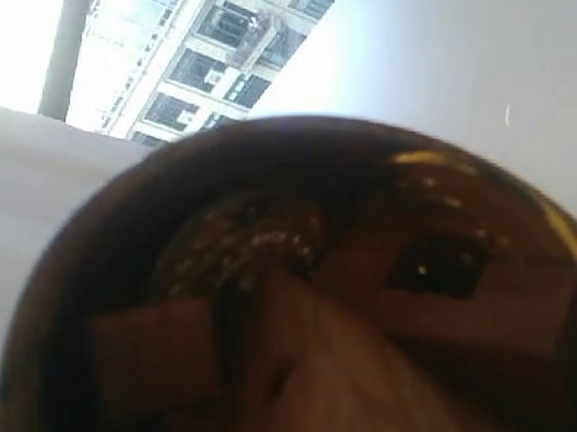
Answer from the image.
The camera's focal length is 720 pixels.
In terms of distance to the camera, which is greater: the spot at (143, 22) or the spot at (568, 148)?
the spot at (143, 22)
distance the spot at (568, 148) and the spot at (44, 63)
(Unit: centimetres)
109.6 centimeters
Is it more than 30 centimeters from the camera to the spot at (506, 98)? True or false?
true
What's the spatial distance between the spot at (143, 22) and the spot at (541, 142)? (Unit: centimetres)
220.7 centimeters
